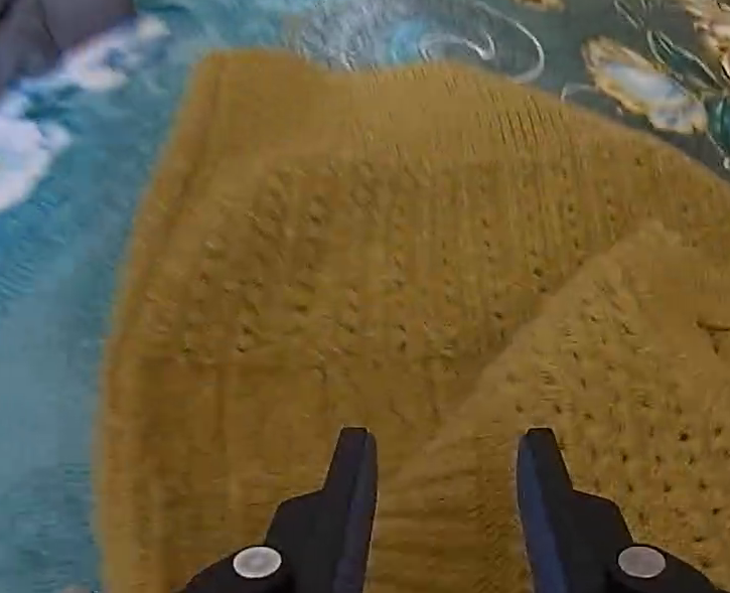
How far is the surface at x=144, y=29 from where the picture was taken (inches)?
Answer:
Estimated at 12 in.
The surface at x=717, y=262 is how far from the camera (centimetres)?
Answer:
22 cm or so.
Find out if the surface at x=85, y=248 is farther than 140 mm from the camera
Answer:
yes
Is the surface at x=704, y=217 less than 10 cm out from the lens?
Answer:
no
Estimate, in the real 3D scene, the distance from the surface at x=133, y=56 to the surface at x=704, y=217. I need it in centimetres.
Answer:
29 cm or so.
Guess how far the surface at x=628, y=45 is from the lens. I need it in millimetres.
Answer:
354 mm.
